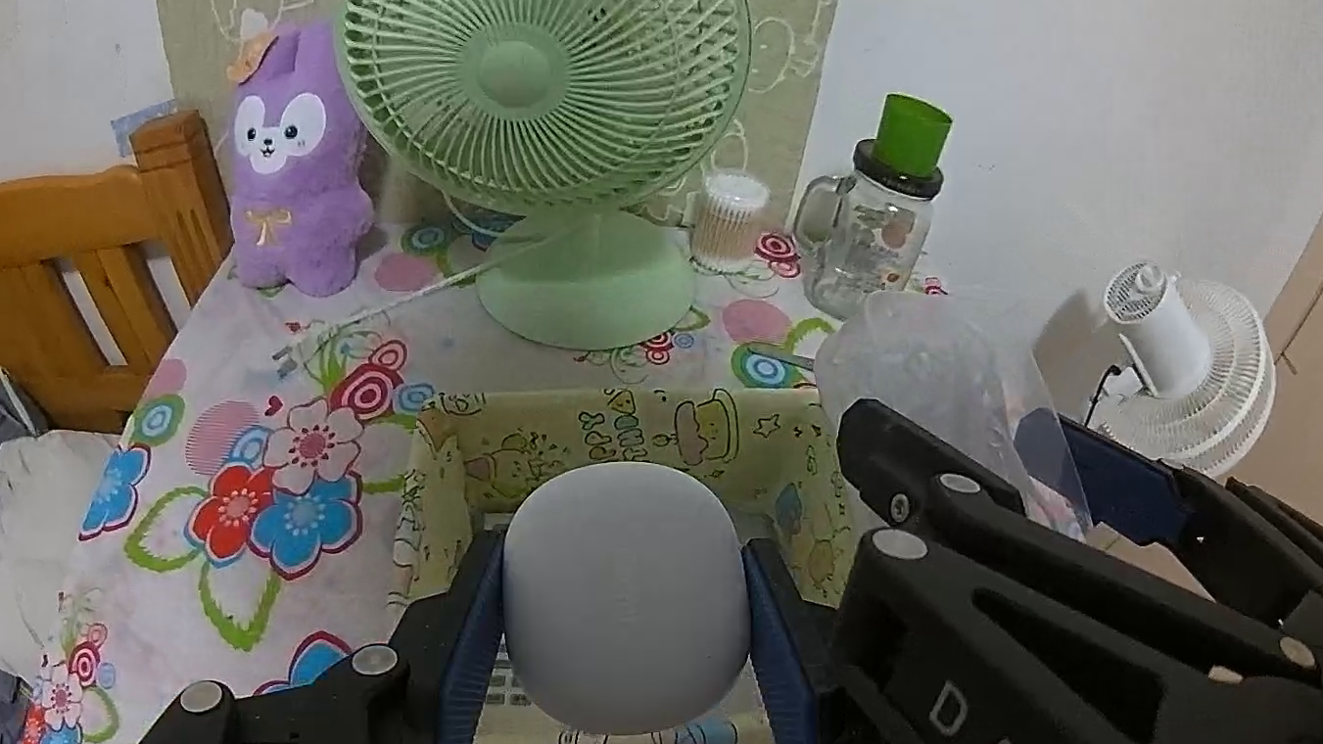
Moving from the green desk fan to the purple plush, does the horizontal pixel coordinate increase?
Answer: No.
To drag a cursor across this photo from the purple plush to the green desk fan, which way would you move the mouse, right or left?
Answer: Right.
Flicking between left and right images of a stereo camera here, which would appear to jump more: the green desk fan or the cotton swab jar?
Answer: The green desk fan.
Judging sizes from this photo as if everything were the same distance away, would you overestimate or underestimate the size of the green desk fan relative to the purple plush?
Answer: Overestimate.
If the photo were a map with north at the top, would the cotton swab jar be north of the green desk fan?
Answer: No.
